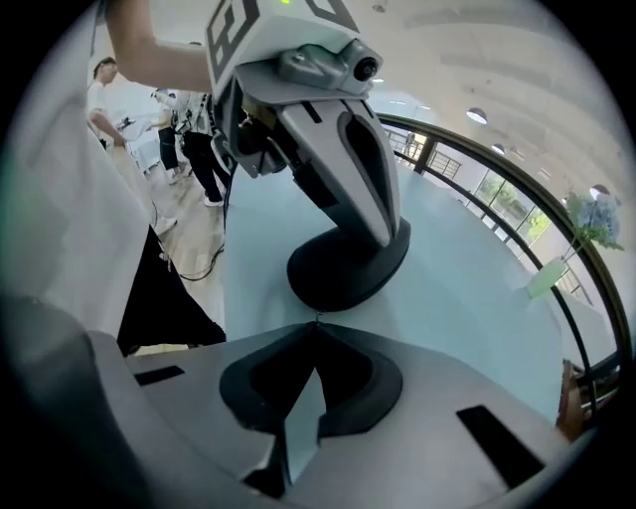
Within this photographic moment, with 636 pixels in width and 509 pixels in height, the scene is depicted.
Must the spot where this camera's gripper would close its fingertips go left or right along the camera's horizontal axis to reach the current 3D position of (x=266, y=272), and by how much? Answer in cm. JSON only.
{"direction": "left", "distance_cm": 4.6}

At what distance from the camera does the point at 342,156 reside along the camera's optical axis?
8.7cm

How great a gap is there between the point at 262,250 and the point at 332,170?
0.390 feet

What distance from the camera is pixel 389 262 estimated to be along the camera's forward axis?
11.4cm

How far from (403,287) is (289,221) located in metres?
0.17

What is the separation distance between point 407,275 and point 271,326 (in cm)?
16.2

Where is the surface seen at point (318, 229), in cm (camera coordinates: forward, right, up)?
(20.4, 0.0, 2.8)

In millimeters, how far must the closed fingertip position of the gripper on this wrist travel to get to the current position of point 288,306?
28

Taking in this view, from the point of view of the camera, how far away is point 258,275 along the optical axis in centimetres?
14.3

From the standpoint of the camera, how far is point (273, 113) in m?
0.08

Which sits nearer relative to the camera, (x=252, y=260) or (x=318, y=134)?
(x=318, y=134)

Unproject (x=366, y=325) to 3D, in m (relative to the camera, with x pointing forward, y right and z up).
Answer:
(0.122, 0.043, -0.068)

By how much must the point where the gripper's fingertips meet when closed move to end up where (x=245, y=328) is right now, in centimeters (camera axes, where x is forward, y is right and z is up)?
(0.1, -5.2, -1.2)

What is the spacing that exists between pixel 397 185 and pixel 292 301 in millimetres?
139

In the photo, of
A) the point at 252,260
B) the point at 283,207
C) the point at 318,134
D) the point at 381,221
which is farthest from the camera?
the point at 283,207

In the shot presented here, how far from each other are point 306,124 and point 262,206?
0.566 ft

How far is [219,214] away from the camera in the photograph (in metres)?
1.32

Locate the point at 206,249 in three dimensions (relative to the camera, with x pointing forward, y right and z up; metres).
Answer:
(1.040, -0.904, 0.005)

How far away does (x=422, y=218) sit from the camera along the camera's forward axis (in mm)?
282

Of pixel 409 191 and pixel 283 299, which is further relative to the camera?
pixel 409 191

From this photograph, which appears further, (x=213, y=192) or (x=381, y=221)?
(x=213, y=192)

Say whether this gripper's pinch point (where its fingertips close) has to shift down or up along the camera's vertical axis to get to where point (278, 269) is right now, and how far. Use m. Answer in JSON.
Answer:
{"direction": "up", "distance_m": 0.032}

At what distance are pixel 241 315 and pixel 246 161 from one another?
0.14 metres

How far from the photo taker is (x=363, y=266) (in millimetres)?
103

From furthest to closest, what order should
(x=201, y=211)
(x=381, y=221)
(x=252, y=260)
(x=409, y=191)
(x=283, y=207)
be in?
(x=201, y=211), (x=409, y=191), (x=283, y=207), (x=252, y=260), (x=381, y=221)

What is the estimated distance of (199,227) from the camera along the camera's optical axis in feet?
3.87

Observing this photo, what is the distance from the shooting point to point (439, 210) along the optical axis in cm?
34.0
